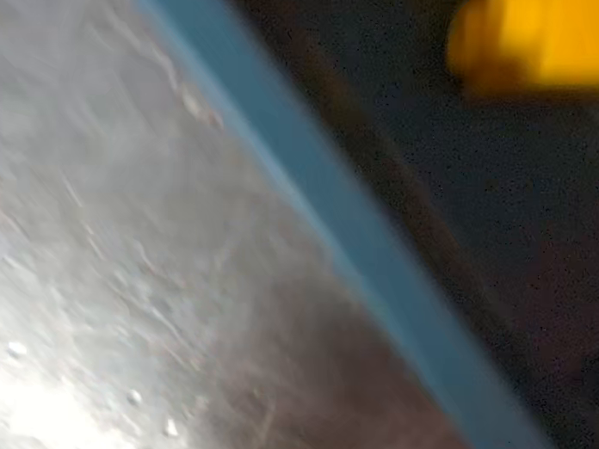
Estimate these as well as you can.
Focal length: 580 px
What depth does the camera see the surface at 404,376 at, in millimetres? 124 millimetres.
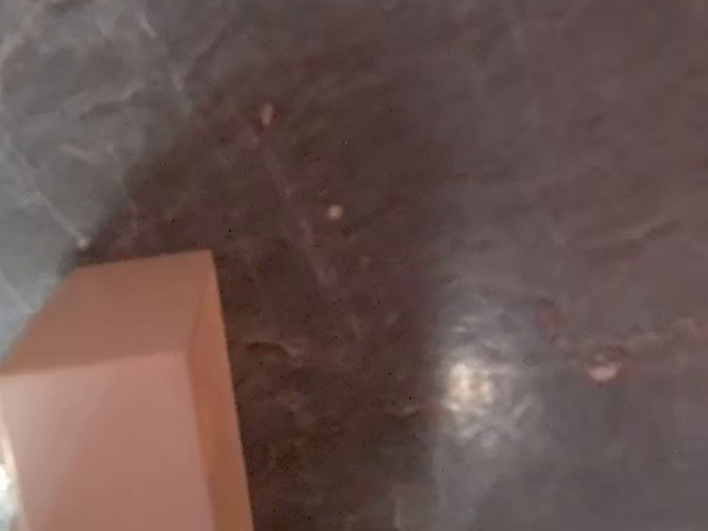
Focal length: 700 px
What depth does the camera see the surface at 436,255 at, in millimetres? 92 millimetres.
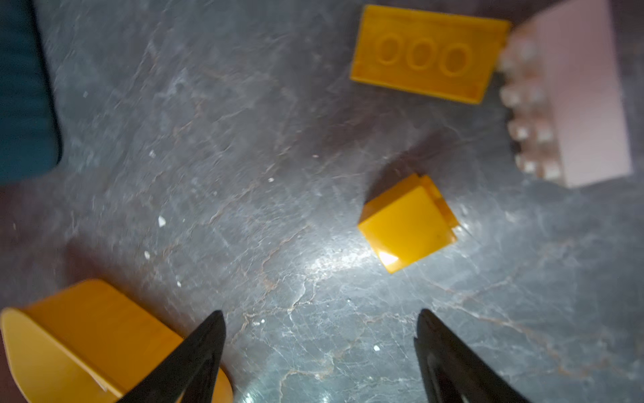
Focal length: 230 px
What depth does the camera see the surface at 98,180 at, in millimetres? 223 millimetres.
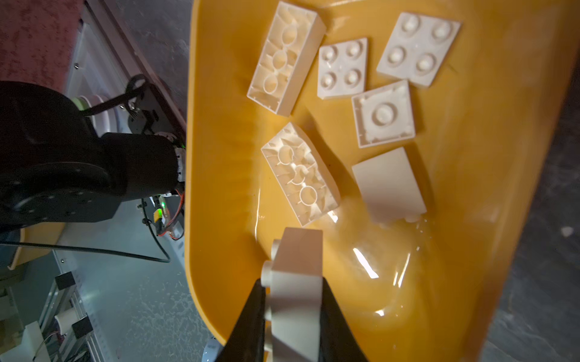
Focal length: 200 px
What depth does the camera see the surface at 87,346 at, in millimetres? 468 millimetres.
